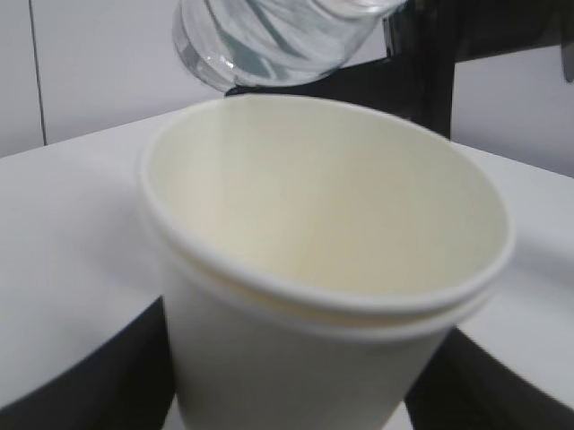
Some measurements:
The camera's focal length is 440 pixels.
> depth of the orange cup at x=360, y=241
orange cup not found
> I'd like the distance from the camera to the cup at x=323, y=233.
12.9 centimetres
> For this image, determine the depth of the surface at x=48, y=335.
21.2 centimetres
